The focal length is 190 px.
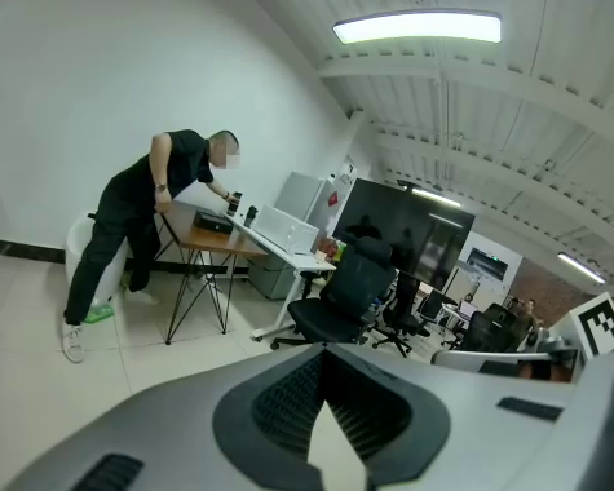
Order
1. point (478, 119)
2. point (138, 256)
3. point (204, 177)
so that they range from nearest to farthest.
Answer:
1. point (138, 256)
2. point (204, 177)
3. point (478, 119)

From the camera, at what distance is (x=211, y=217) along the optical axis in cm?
126.9

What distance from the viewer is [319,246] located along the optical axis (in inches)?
68.42

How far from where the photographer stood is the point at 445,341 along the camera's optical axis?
2877mm

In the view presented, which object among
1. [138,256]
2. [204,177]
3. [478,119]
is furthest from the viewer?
[478,119]

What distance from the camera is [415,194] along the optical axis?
5.282 ft

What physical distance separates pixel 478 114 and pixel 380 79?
45.93 inches

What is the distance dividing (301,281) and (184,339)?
38.57 inches

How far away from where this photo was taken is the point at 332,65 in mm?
1794

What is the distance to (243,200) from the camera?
82.08 inches

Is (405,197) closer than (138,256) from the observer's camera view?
No

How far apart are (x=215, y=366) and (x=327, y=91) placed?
3.078 m

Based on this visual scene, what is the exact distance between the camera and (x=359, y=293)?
1530 mm

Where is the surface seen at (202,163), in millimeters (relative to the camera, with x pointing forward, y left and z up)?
(1150, 687, 534)

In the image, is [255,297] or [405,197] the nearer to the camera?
[405,197]

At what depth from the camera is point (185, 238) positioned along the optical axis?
0.909 meters

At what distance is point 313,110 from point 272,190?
3.720 feet

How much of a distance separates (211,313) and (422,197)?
83.40 inches

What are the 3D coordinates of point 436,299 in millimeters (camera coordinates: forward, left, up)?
(3061, -2335, -981)

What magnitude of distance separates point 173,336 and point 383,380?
4.996 feet

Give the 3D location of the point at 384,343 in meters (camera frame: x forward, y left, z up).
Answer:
(2.120, -0.930, -1.192)

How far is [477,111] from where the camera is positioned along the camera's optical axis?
4.552 feet
